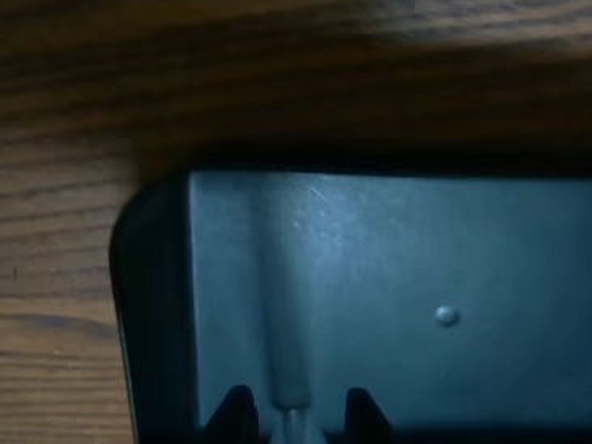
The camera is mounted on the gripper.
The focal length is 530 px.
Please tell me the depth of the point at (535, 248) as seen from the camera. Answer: 15.9 cm
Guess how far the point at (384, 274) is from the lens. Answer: 15.9 cm
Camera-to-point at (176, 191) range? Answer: 14.0 cm
